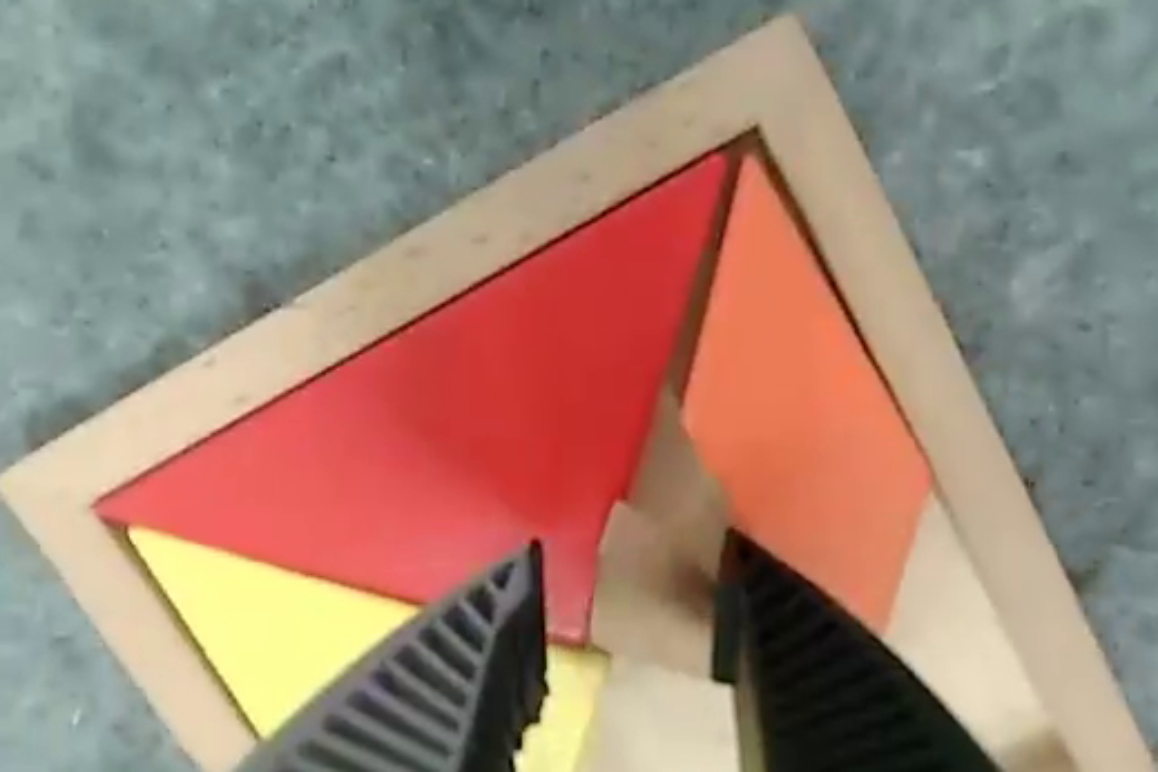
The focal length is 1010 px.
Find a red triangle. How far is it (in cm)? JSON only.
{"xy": [483, 431], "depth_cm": 13.2}
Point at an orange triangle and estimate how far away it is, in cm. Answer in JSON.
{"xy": [795, 425], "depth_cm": 13.2}
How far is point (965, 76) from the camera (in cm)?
13.0
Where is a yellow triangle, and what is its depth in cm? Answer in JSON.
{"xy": [275, 628], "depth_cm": 13.9}
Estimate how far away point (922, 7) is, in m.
0.128
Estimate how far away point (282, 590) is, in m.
0.138
